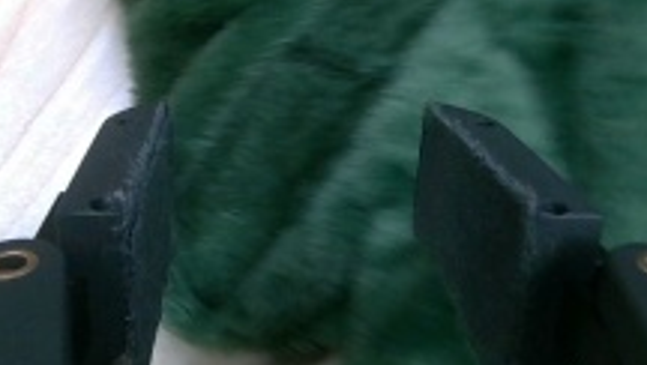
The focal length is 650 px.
Question: Estimate the camera's range to the surface at [615, 115]. Use mm.
Answer: 122

Question: Could you estimate how far the surface at [121, 351] is from the camera, in mm?
Answer: 73

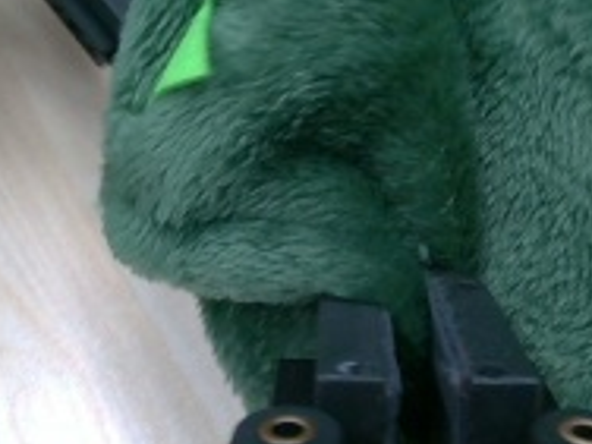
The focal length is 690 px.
Question: Estimate the camera's range to the surface at [508, 392]. Use mm.
Answer: 70

Question: Could you estimate how far the surface at [543, 209] is from the camera, in mm?
Answer: 103

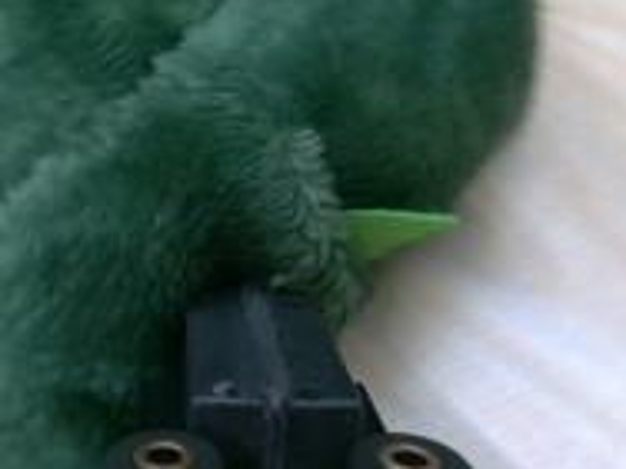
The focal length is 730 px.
Question: Estimate the camera's range to the surface at [191, 58]. Use mm.
Answer: 109

Question: Could you estimate how far the surface at [417, 141] is from the camera, in mm?
Answer: 129

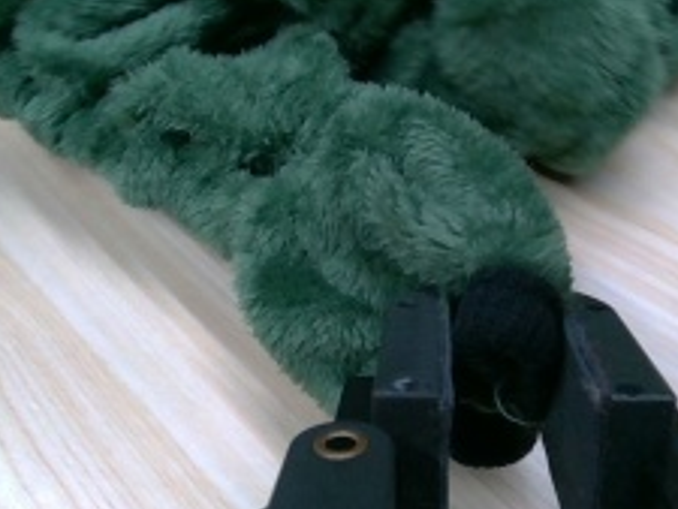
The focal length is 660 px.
Question: Estimate the camera's range to the surface at [453, 311]. Use mm.
Answer: 90

Question: Could you estimate how far the surface at [119, 206] is from the camera, in mm?
Answer: 199

